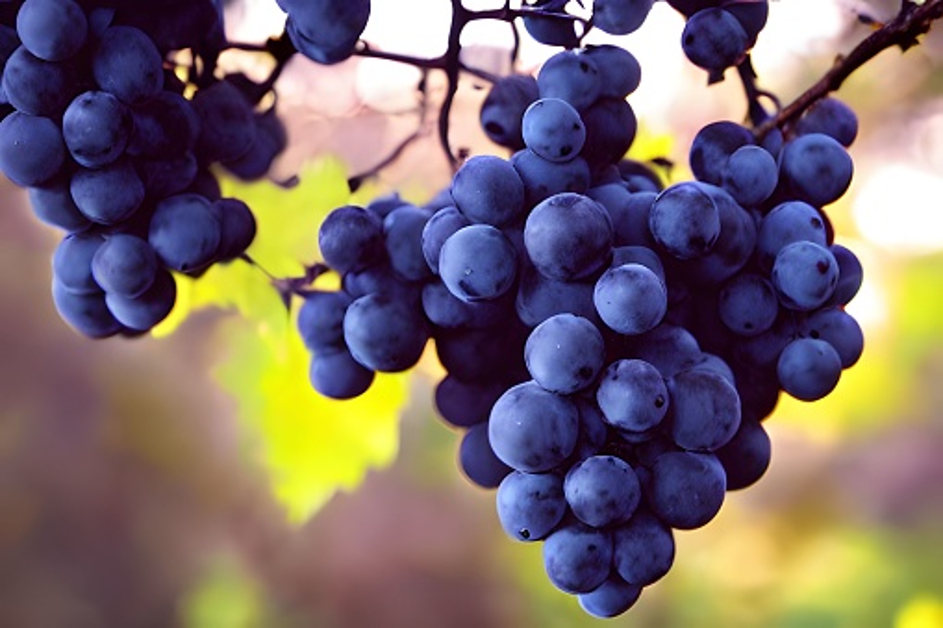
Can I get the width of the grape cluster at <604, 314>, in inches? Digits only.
4.2
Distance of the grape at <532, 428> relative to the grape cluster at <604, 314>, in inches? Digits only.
1.0
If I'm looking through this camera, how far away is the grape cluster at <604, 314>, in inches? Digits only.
9.9
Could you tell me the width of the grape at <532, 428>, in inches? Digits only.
0.6
